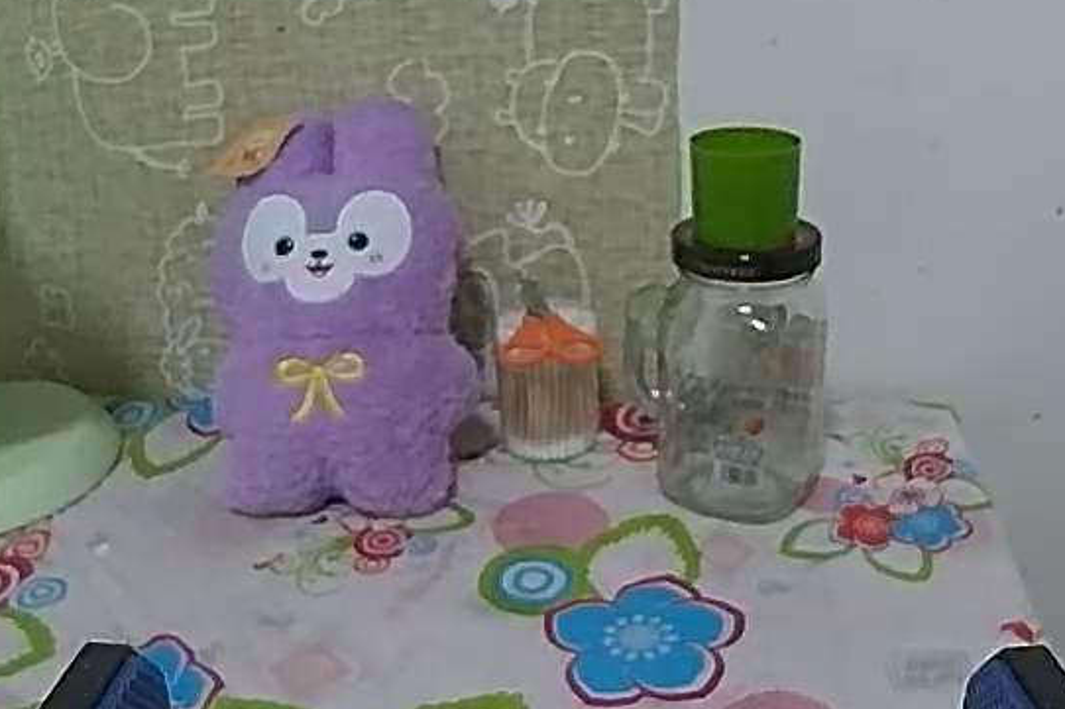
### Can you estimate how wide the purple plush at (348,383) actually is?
120 millimetres

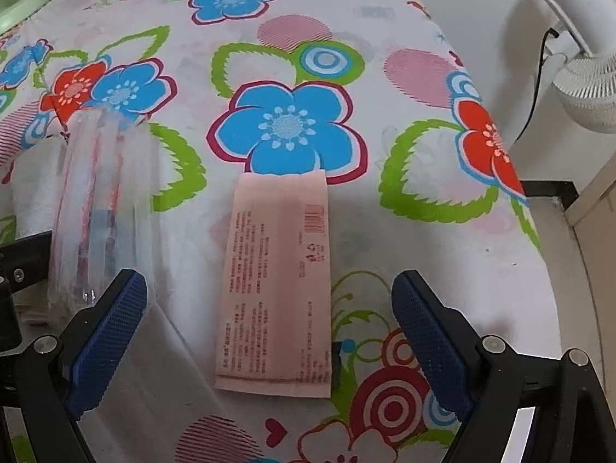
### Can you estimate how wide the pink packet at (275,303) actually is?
38 millimetres

